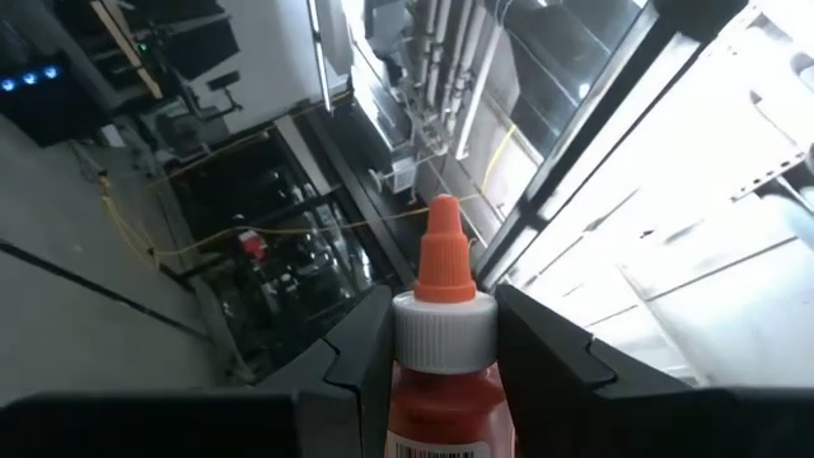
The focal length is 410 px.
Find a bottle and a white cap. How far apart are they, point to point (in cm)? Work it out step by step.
Bottle: pixel (450, 417), depth ≈ 8.6 cm
White cap: pixel (445, 331), depth ≈ 8.9 cm
Offset across the image ≈ 1.8 cm
Depth offset = 8.9 - 8.6 = 0.3 cm
Straight-line distance = √(offset across the image² + depth offset²) = √(1.8² + 0.3²) = 1.8 cm
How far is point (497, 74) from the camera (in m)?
2.822
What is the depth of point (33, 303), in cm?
205.6
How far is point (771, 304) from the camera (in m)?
1.861
